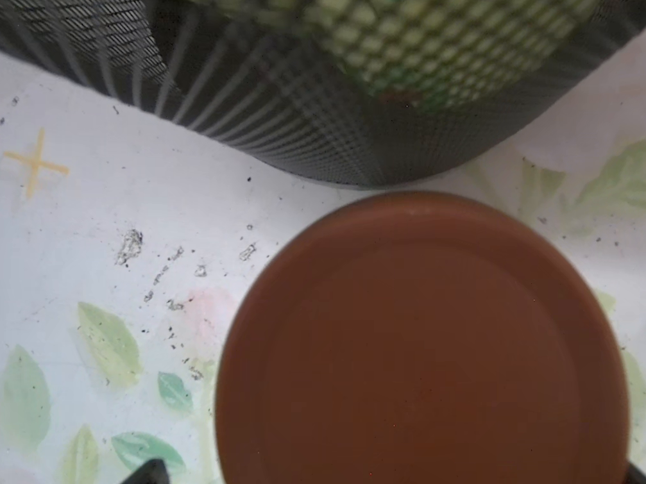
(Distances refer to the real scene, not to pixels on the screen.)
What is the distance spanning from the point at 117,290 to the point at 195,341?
4.3 centimetres

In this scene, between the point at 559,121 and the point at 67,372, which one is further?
the point at 67,372

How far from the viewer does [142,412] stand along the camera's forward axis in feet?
0.72

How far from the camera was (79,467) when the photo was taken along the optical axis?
228 millimetres

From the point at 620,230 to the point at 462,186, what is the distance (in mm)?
72

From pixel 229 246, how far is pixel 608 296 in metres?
0.17

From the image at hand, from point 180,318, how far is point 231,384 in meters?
0.13

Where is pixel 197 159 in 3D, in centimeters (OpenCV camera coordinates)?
(-5.6, -3.5, 20.8)

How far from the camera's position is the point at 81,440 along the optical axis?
0.745ft

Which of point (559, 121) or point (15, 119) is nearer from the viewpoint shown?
point (559, 121)

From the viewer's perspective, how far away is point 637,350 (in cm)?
17.5

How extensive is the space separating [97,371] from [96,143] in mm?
100

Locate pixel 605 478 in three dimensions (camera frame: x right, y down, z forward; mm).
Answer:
(55, 42, 77)

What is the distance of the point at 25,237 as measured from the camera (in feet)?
0.74

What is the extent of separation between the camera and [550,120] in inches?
6.96

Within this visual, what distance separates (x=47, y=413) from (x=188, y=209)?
0.376ft

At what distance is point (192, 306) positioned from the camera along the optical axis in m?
0.21

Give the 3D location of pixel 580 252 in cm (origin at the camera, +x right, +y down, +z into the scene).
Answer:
(11.5, 0.4, 17.8)

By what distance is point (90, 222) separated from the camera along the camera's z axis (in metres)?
0.22

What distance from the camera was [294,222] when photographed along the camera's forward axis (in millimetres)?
202
